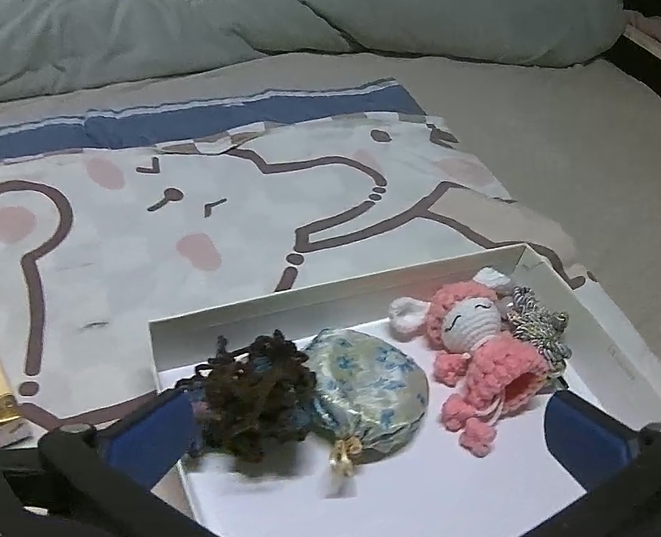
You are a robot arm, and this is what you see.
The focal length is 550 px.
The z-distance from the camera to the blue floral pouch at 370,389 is 34 centimeters.
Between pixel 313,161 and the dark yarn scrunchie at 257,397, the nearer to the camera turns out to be the dark yarn scrunchie at 257,397.
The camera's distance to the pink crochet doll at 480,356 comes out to 36 centimeters.
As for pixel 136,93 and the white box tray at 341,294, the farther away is pixel 136,93.
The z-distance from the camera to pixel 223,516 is 29 centimeters.
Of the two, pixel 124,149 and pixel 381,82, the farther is pixel 381,82.
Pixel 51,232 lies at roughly 41 centimeters from the camera.
